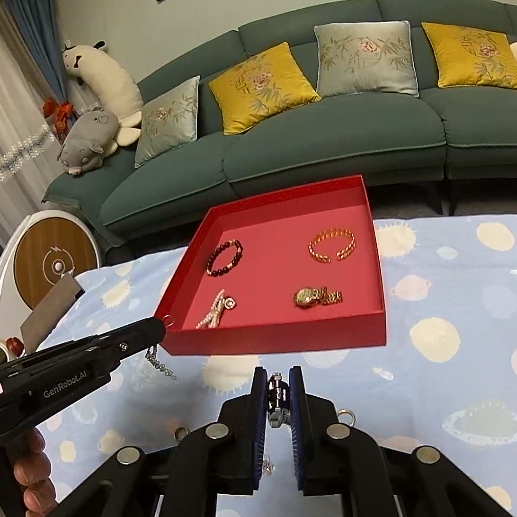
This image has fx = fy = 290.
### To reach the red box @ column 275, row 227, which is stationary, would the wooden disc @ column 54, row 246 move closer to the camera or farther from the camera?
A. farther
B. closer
B.

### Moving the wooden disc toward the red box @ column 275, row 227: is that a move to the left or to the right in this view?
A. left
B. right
B.

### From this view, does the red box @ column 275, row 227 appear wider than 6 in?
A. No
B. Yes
B.

